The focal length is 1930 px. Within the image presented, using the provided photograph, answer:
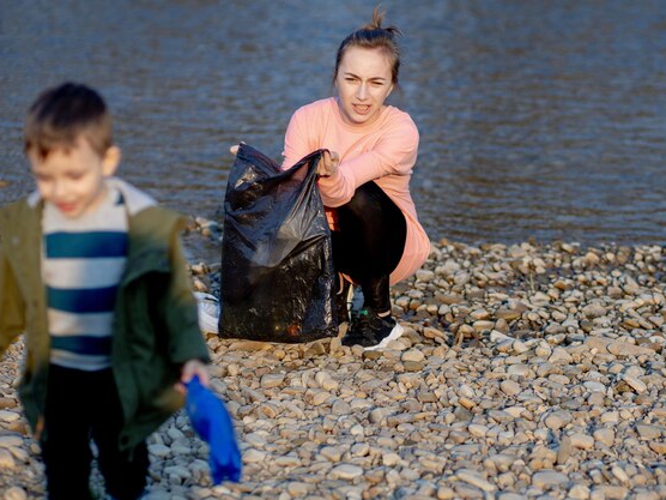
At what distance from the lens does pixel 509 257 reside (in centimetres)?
1539

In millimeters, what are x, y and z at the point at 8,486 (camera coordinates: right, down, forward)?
(-1285, 936, 7656)

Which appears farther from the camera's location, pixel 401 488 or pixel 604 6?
pixel 604 6

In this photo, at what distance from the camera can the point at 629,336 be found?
1196 cm

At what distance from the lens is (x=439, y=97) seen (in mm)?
27400

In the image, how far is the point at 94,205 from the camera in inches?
238

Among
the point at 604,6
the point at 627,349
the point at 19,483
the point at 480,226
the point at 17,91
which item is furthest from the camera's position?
the point at 604,6

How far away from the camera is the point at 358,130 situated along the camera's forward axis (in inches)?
431

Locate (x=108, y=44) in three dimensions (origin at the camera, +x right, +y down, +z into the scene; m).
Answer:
(-3.89, -3.55, 33.47)

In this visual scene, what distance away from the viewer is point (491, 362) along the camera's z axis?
1085 cm

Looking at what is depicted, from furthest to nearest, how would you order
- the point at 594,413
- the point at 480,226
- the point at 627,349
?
the point at 480,226, the point at 627,349, the point at 594,413

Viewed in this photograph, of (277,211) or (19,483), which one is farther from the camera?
(277,211)

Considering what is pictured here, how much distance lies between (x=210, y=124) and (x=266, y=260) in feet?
46.1

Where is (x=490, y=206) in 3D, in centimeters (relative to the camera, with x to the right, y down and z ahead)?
(153, -42, 1873)

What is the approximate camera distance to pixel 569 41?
38.1m

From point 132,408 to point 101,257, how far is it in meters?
0.48

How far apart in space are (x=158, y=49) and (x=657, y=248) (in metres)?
18.6

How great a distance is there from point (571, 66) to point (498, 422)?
2390cm

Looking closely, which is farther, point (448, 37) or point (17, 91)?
point (448, 37)

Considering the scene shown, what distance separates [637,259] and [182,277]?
9.98 metres

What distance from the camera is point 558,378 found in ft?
34.2

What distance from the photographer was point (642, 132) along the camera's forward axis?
2458 cm

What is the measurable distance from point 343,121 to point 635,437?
286cm
